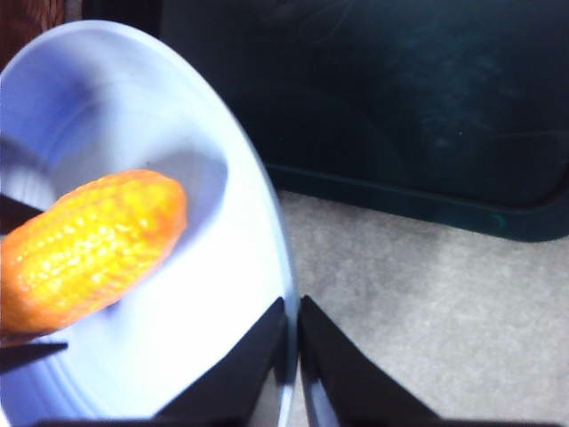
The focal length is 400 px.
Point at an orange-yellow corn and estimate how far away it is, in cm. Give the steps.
Location: (77, 255)
Edge pixels: (58, 199), (110, 303)
Apparent size = sqrt((110 - 58)^2 + (303 - 199)^2) = 116 px
Actual size: about 4.2 cm
Depth = focal length * actual size / apparent size = 400 * 4.2 / 116 = 14.5 cm
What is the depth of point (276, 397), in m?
0.094
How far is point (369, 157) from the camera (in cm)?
16.9
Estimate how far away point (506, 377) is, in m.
0.157
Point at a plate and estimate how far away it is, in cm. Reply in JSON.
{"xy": [101, 100], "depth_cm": 16.2}
